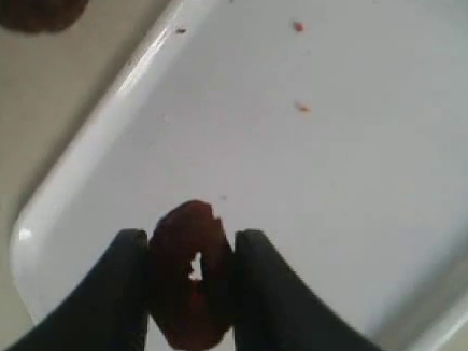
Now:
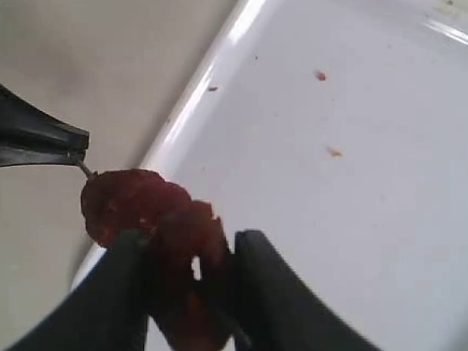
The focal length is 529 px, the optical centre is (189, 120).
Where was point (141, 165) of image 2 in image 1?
[97, 107]
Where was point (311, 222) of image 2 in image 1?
[271, 179]
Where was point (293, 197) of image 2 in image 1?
[255, 152]
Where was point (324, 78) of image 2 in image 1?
[300, 29]
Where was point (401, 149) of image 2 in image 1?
[374, 110]
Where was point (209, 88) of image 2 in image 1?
[177, 30]
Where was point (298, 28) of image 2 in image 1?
out of view
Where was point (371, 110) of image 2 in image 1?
[347, 67]
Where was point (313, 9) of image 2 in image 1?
out of view
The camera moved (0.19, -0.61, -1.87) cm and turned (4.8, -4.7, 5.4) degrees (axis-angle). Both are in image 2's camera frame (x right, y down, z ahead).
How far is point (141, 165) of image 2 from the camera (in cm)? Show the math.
Match in image 1: (97, 107)
Lens distortion: small
With the camera's turn undone = (97, 107) rotated by (-4.8, 4.7, -5.4) degrees = (142, 158)
Disparity in y = 158 - 165 = -7 px, too small to triangulate
Depth ≈ 31.1 cm
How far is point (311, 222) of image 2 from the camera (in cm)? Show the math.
Match in image 1: (271, 179)
Lens distortion: small
With the camera's turn undone = (271, 179) rotated by (-4.8, 4.7, -5.4) degrees = (325, 215)
Disparity in x = 325 - 311 = 14 px
Pixels from centre = 325 - 189 = 136 px
Depth = (focal length · move right - pixels from centre · move ahead) / disparity = (529 · 0.19 - 136 · (-1.87)) / 14 = (100.51 - (-254.32)) / 14 = 354.83 / 14 = 25.3 cm
